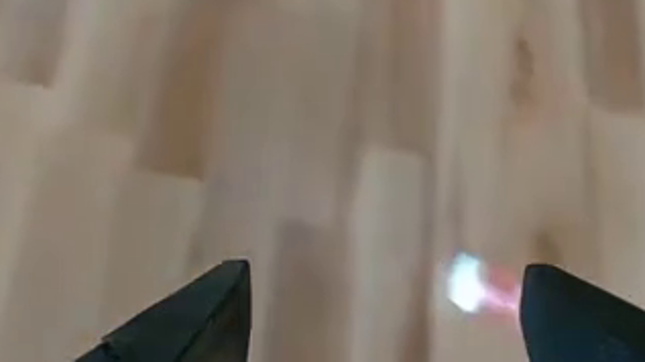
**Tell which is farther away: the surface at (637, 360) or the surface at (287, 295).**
The surface at (287, 295).

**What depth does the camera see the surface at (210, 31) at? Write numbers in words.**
Forty centimetres.

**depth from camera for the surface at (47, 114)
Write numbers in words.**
Thirty-seven centimetres.

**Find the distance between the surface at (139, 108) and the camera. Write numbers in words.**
Thirty-eight centimetres.

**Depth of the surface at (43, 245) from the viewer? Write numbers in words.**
Thirty-five centimetres.

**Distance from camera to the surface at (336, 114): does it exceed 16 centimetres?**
Yes.

